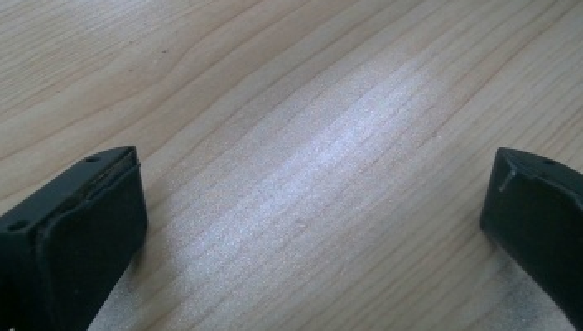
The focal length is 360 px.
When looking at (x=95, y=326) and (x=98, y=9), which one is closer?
(x=95, y=326)

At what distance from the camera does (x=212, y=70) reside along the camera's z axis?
118 millimetres

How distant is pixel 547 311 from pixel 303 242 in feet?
0.212

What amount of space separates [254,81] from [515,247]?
8.5 cm

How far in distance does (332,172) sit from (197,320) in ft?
0.173

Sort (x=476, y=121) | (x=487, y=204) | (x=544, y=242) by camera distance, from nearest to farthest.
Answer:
(x=544, y=242), (x=487, y=204), (x=476, y=121)

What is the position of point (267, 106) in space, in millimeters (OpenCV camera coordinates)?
(-8, -18, 113)

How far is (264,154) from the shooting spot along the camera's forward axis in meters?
0.106

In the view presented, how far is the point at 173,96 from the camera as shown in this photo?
114 mm

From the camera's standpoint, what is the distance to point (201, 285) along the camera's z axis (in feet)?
0.301

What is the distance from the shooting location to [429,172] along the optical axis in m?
0.105

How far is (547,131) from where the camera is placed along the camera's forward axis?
11.2 centimetres

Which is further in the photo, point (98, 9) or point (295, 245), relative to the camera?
point (98, 9)

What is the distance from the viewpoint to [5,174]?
4.03 inches

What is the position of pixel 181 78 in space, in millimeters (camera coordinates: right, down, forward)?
(-36, -28, 116)

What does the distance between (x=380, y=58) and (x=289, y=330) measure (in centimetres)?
8.9

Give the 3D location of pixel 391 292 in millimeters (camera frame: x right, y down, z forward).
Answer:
(26, 33, 92)

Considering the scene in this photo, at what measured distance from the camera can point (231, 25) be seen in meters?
0.125

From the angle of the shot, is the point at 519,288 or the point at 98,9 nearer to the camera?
the point at 519,288

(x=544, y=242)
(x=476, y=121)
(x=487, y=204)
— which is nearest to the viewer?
(x=544, y=242)

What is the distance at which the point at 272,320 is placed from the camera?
8.9 cm

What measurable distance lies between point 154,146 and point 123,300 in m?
0.043

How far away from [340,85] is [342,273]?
5.9 centimetres
